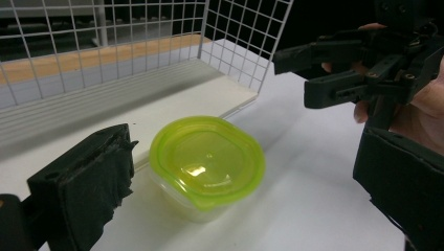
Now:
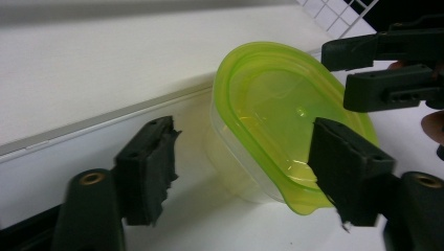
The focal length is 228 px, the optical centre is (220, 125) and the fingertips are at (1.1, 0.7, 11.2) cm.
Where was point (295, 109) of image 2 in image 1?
[206, 155]
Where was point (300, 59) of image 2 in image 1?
[210, 121]
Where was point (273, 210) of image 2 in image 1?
[219, 224]
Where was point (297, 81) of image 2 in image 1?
[208, 136]
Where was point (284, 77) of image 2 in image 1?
[198, 137]
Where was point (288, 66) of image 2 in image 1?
[202, 128]
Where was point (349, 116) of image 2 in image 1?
[247, 149]
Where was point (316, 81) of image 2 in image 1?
[223, 131]
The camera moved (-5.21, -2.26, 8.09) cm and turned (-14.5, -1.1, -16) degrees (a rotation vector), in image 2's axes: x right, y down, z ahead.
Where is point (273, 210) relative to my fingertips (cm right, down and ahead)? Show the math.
Match in image 1: (219, 224)
Lens distortion: small
Without the rotation = (219, 224) rotated by (14.5, 1.1, 16) degrees = (206, 158)
Disparity in x = 206 - 273 = -67 px
Pixels from centre = 206 - 220 = -14 px
Depth = (focal length * move right - pixels from centre * move ahead) / disparity = (228 * (-5.21) - (-14) * 8.09) / (-67) = (-1187.88 - (-113.26)) / (-67) = -1074.62 / (-67) = 16.0 cm
Right of the camera = (x - centre x) * depth / focal length = (273 - 220) * 16.0 / 228 = 3.7 cm
Down from the camera = (y - centre y) * depth / focal length = (210 - 125) * 16.0 / 228 = 6.0 cm
Offset = (right, down, depth) - fingertips = (3.7, 6.0, 16.0) - (1.1, 0.7, 11.2) = (2.6, 5.3, 4.8) cm
Between the fingers? no
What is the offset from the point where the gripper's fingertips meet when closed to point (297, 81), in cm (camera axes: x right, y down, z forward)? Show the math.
Match in image 1: (208, 136)
Lens distortion: small
Without the rotation = (208, 136) rotated by (14.5, 1.1, 16) degrees = (218, 75)
Disparity in x = 218 - 297 = -79 px
Pixels from centre = 218 - 220 = -2 px
Depth = (focal length * move right - pixels from centre * move ahead) / disparity = (228 * (-5.21) - (-2) * 8.09) / (-79) = (-1187.88 - (-16.18)) / (-79) = -1171.7 / (-79) = 14.8 cm
Right of the camera = (x - centre x) * depth / focal length = (297 - 220) * 14.8 / 228 = 5.0 cm
Down from the camera = (y - centre y) * depth / focal length = (81 - 125) * 14.8 / 228 = -2.9 cm
Offset = (right, down, depth) - fingertips = (5.0, -2.9, 14.8) - (1.1, 0.7, 11.2) = (3.9, -3.6, 3.6) cm
Between the fingers? no
